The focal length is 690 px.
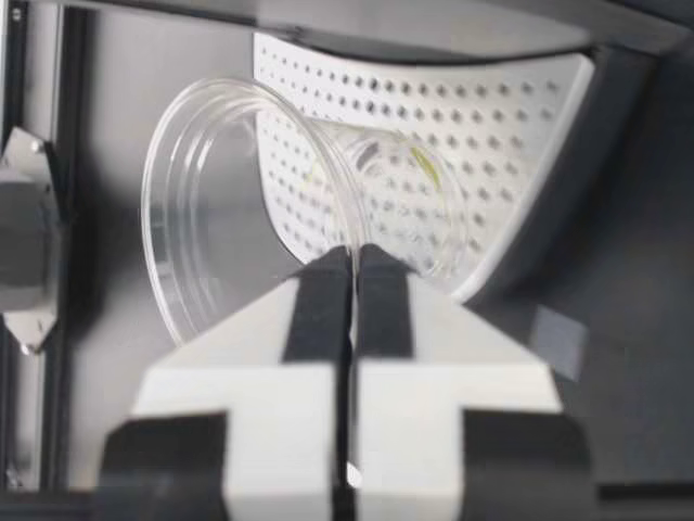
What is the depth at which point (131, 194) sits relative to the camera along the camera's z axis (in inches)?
20.39

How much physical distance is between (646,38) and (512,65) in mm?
45

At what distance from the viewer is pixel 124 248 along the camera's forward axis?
1.744ft

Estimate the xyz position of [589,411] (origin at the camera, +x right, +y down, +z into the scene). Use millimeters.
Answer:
(84, 48, 236)

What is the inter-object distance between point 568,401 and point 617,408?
18mm

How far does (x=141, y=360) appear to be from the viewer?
510 millimetres

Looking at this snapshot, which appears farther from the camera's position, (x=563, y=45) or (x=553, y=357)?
(x=553, y=357)

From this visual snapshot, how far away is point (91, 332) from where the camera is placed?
0.589m

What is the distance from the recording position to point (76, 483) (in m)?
0.631

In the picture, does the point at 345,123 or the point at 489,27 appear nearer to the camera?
the point at 489,27

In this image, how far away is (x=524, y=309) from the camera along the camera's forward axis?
0.255 metres

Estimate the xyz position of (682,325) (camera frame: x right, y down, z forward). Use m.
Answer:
(0.104, 0.017, 0.211)

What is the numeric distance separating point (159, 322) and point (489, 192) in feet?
1.032

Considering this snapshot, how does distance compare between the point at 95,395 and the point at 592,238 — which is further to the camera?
the point at 95,395

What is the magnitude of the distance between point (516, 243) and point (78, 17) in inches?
19.55

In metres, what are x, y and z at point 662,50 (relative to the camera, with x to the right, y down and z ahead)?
(0.095, -0.065, 0.205)

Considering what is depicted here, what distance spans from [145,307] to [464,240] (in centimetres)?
32.2

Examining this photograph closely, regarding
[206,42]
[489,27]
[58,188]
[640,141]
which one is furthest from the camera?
[58,188]

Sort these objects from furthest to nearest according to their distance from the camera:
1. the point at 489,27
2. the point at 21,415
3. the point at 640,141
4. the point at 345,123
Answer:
1. the point at 21,415
2. the point at 345,123
3. the point at 640,141
4. the point at 489,27

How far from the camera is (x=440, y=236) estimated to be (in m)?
0.250

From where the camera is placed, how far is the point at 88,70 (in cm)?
58.1

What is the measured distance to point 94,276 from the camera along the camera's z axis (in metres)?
0.581

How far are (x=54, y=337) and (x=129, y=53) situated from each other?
0.900 feet
